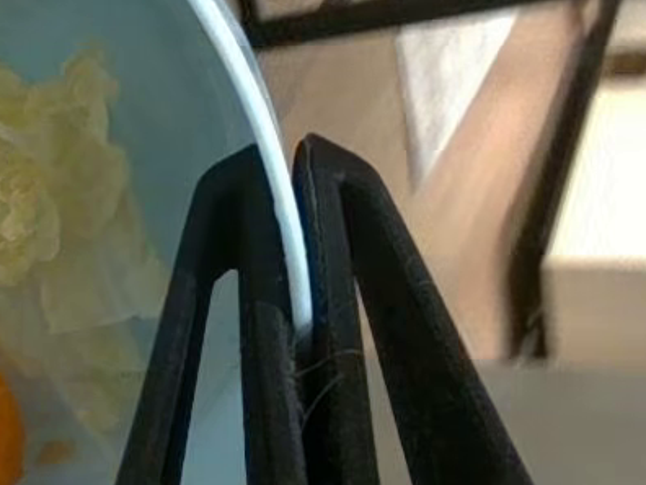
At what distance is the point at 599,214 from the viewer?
302.8cm

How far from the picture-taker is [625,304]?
2.773 metres

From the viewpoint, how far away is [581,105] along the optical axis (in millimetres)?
3809

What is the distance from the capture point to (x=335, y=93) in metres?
1.735

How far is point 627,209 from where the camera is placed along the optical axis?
3.016m

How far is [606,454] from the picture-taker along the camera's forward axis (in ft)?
2.495

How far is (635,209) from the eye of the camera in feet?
9.878
